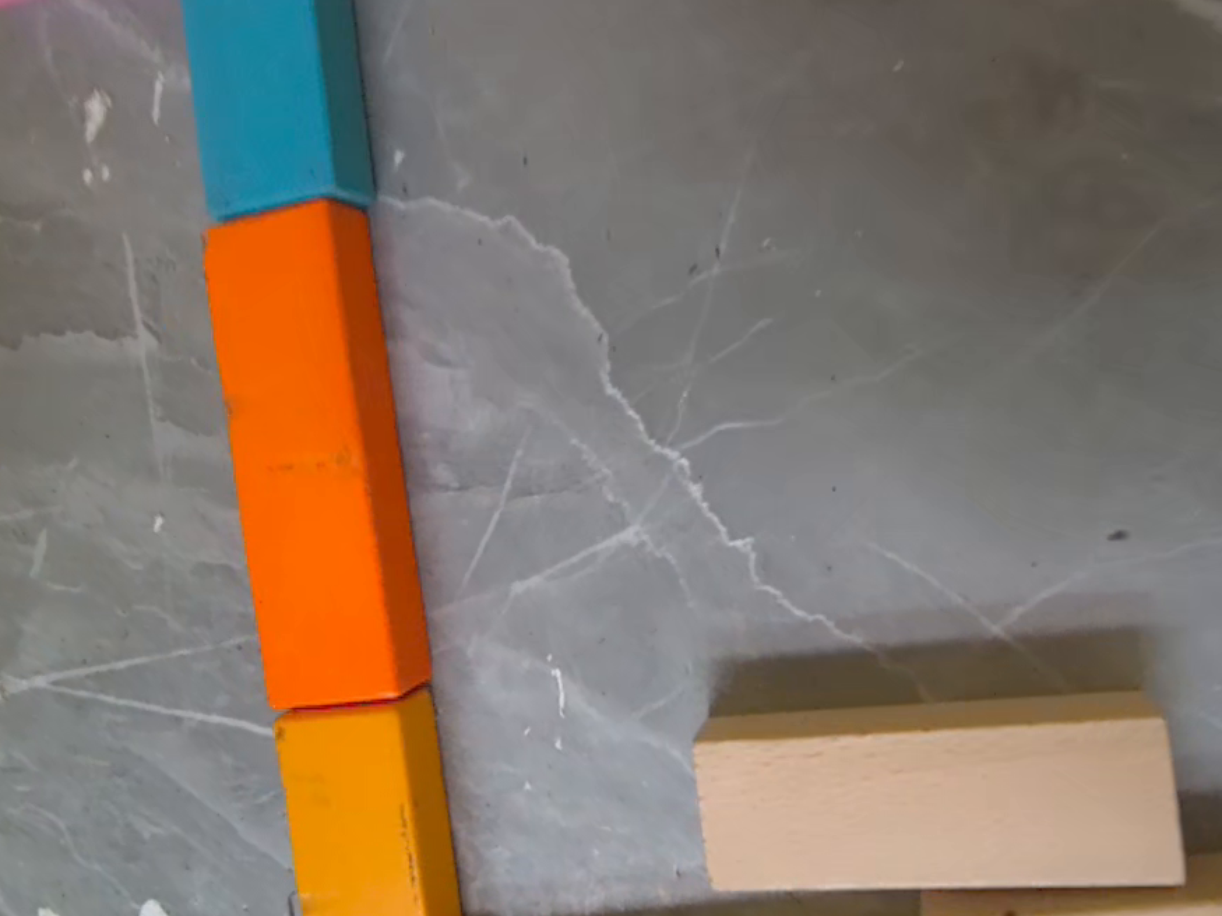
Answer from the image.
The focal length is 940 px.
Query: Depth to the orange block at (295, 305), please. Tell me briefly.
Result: I'd say 7.2 inches.
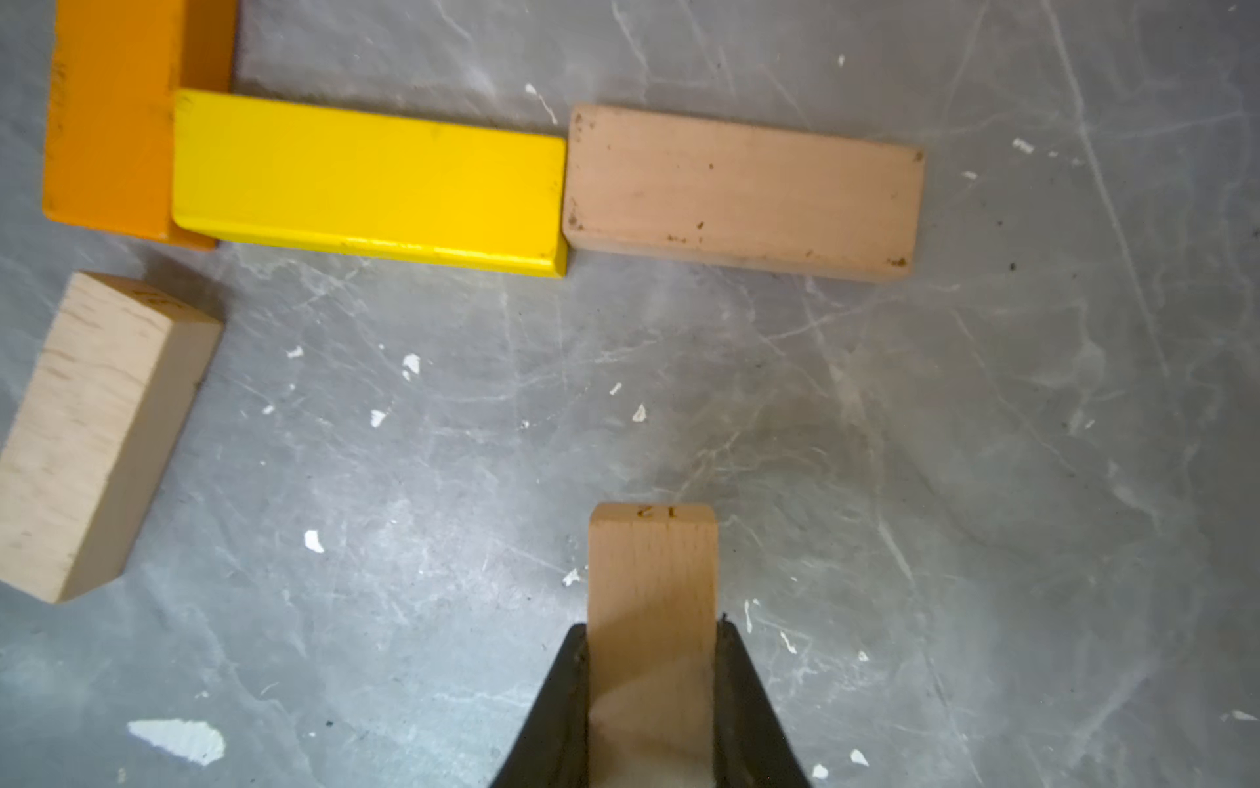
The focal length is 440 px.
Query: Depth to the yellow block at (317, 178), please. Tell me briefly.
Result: I'd say 4.2 inches.
